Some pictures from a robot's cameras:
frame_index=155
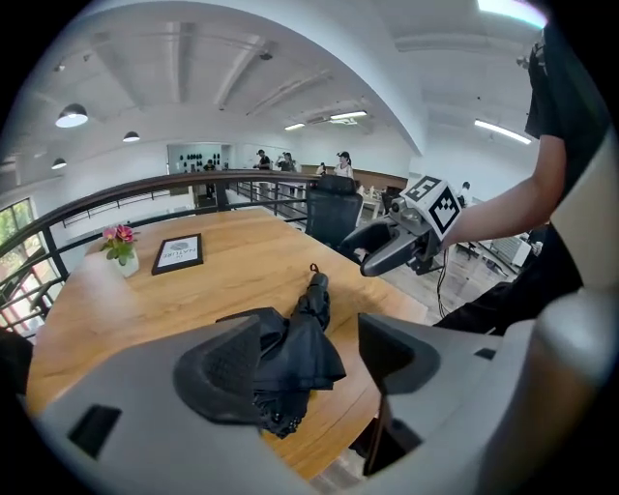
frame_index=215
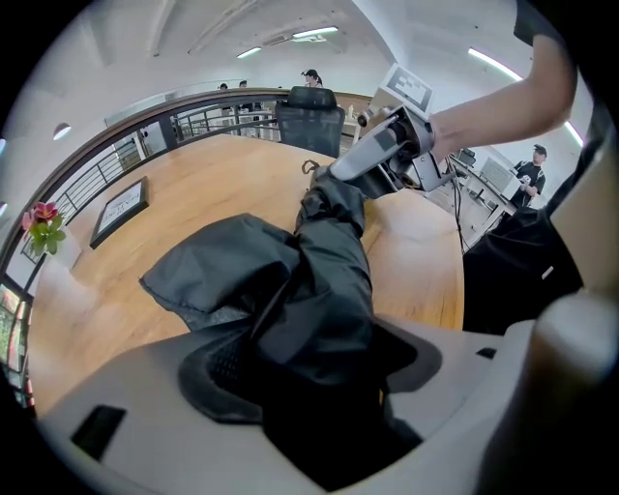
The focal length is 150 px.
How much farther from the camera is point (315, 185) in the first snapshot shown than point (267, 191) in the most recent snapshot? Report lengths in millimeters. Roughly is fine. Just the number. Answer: 1056
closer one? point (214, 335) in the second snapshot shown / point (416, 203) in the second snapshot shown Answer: point (214, 335) in the second snapshot shown
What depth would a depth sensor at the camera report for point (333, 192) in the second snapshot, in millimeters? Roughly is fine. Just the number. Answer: 143
